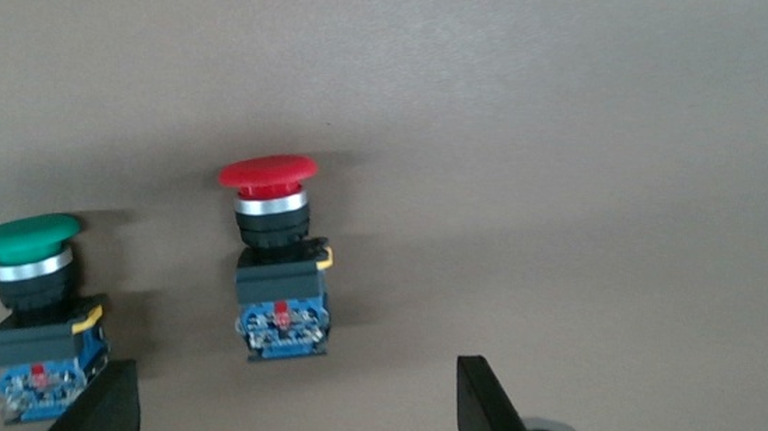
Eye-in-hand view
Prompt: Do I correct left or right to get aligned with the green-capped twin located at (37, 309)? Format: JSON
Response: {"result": "left"}

